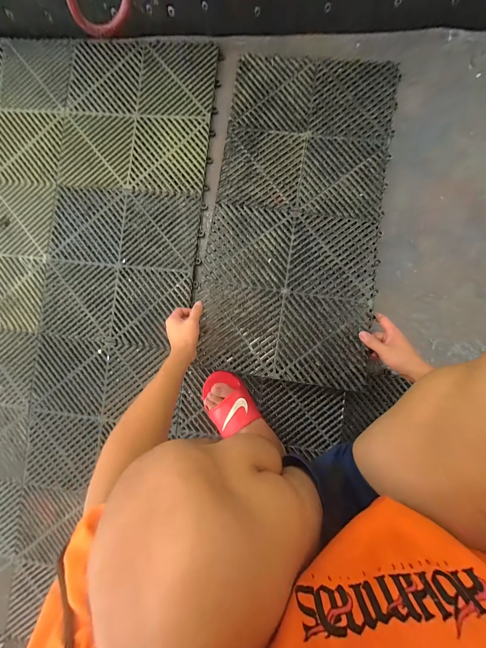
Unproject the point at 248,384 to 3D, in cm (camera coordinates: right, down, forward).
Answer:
(1.3, 14.9, 60.3)

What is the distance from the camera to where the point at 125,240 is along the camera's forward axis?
0.635 m

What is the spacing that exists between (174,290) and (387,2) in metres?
0.837

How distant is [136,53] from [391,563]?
3.619ft

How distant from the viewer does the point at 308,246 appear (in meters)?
0.572

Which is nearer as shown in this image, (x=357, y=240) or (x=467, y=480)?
(x=467, y=480)

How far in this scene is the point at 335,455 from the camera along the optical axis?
1.407ft

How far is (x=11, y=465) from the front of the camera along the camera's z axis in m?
0.663

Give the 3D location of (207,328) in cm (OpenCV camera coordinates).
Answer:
(-8.1, 1.0, 55.2)

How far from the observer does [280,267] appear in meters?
0.566

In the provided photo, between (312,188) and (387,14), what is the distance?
17.61 inches

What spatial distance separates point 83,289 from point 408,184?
0.850m

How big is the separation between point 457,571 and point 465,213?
708mm

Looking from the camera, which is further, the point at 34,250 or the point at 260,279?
the point at 34,250

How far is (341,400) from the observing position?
0.583 metres

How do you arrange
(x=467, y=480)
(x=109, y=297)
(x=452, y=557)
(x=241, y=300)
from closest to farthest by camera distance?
(x=452, y=557) < (x=467, y=480) < (x=241, y=300) < (x=109, y=297)

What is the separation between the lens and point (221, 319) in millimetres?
551

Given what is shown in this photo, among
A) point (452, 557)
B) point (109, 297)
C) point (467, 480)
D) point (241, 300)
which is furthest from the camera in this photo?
point (109, 297)

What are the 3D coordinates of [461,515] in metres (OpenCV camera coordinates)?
(0.220, 0.193, 0.246)

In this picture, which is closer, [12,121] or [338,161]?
[338,161]

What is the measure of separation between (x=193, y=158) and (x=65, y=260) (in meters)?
0.429

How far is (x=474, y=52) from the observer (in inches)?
24.13

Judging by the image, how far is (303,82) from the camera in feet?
2.017
